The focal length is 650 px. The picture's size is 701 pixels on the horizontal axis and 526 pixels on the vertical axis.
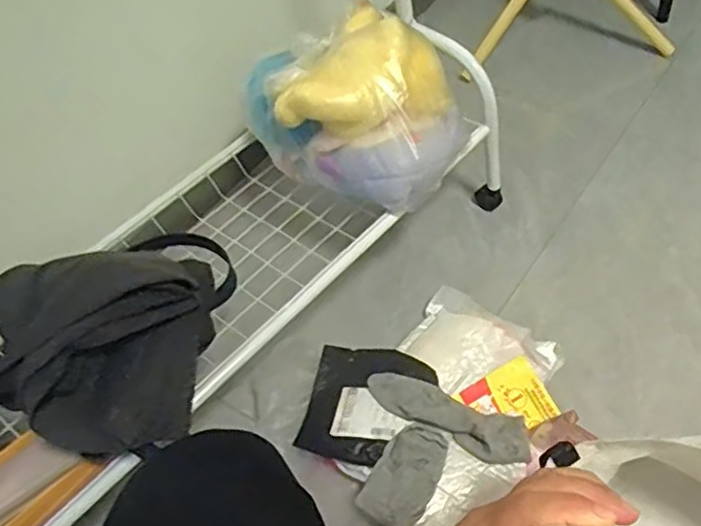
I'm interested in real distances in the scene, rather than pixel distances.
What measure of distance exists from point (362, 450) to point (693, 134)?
885 millimetres

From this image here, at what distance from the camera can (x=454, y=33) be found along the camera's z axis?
5.202ft

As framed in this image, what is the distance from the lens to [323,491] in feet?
2.649

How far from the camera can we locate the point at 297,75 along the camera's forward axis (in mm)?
848

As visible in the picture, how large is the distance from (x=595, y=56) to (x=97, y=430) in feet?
3.962

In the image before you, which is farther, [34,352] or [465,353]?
[465,353]

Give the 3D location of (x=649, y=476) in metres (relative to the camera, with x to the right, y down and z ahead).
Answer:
(0.378, 0.271, 0.753)

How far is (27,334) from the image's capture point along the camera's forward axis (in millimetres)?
695

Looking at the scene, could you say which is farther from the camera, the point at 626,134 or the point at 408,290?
the point at 626,134

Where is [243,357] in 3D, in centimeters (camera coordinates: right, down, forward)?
(-12.1, 11.4, 80.0)

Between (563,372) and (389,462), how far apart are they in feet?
0.911

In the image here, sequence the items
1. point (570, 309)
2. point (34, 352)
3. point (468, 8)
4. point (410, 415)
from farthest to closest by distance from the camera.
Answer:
point (468, 8) > point (570, 309) > point (410, 415) > point (34, 352)

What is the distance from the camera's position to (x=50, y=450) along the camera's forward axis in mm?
752

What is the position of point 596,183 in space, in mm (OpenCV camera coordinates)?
(440, -143, 1109)

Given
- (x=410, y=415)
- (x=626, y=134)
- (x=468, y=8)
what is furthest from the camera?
(x=468, y=8)

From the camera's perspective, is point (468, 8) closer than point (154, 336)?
No

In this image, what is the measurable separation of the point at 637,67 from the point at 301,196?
80.5 centimetres

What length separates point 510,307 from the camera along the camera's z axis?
3.185ft

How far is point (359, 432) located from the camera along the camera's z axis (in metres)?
0.844

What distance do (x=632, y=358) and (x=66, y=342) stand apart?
0.704 metres

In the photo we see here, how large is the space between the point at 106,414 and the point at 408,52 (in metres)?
0.551

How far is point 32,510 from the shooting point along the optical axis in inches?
28.21

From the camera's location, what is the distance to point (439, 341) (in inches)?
36.73
